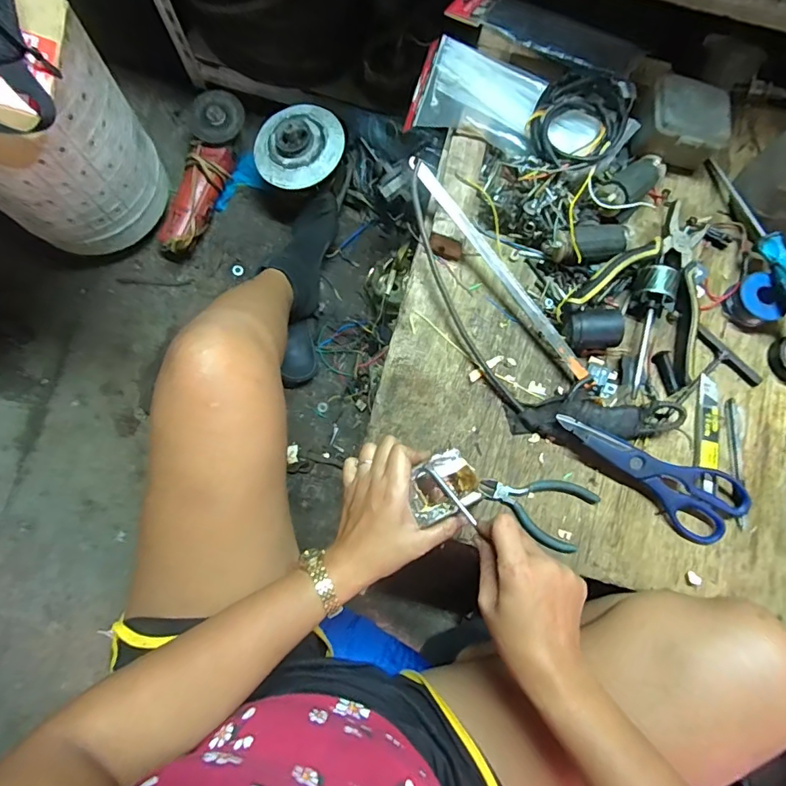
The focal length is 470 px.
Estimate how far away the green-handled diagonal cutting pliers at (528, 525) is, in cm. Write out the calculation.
Opposite edges: (478, 489), (599, 499)
Physical size across the view: about 12.4 cm
Size in the image = sqrt((599 - 478)^2 + (499 - 489)^2) = 121 px
Depth = focal length * physical size / size in the image = 470 * 12.4 / 121 = 48.2 cm
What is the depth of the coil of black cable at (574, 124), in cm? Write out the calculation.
Opposite edges: (529, 119), (629, 119)
Physical size across the view: about 10.6 cm
Size in the image = 629 - 529 = 100 px
Depth = focal length * physical size / size in the image = 470 * 10.6 / 100 = 49.8 cm
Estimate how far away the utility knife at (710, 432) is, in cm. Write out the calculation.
Opposite edges: (708, 376), (708, 491)
Physical size across the view: about 12.1 cm
Size in the image = 491 - 376 = 115 px
Depth = focal length * physical size / size in the image = 470 * 12.1 / 115 = 49.5 cm
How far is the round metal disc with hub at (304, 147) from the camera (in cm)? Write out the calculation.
Opposite edges: (253, 147), (345, 147)
Physical size across the view: about 15.2 cm
Size in the image = 345 - 253 = 92 px
Depth = focal length * physical size / size in the image = 470 * 15.2 / 92 = 77.7 cm
